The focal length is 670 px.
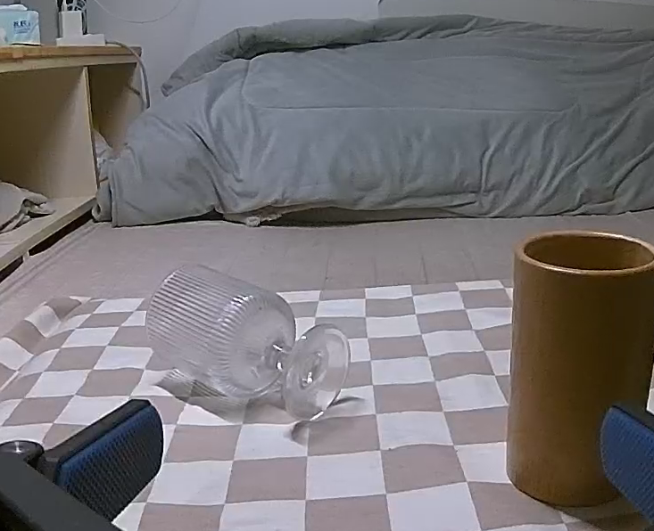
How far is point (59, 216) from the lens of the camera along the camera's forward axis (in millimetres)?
1083

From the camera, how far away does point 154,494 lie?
331 millimetres

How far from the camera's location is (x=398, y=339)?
1.657 ft

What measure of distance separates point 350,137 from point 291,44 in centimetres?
36.9

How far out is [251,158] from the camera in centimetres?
114.7

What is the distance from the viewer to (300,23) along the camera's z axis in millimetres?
1395

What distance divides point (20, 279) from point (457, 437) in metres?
0.681

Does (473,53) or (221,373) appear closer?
(221,373)

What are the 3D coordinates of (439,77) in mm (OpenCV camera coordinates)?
(215, -364, 1246)

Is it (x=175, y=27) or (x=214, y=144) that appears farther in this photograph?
(x=175, y=27)

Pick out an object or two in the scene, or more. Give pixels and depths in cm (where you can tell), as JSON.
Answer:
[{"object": "checkered cloth", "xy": [384, 475], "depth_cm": 34.1}, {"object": "grey duvet", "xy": [518, 127], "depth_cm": 117.0}, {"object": "clear ribbed stemmed glass", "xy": [246, 347]}, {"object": "brown cylinder cup", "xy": [583, 381], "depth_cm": 27.9}]

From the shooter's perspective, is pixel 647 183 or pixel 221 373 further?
pixel 647 183

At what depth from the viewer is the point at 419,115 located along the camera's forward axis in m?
1.179

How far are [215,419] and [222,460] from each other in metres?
0.047

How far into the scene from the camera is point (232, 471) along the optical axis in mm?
352

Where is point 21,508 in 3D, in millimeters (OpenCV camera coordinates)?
(-42, 33, 79)

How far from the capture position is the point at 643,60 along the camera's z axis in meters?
1.305

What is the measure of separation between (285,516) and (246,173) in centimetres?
88.7
